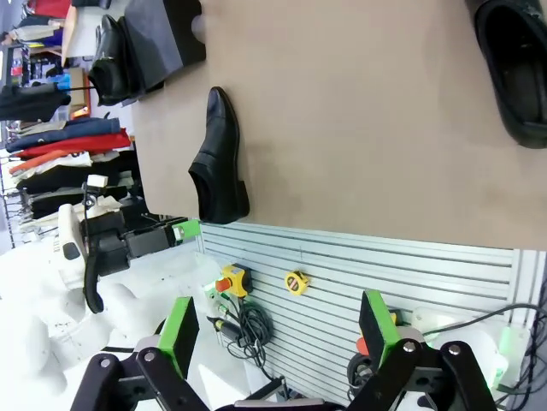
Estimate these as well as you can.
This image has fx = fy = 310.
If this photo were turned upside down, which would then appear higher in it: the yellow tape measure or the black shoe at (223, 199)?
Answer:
The yellow tape measure.
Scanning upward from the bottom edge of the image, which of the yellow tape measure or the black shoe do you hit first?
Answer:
The yellow tape measure.
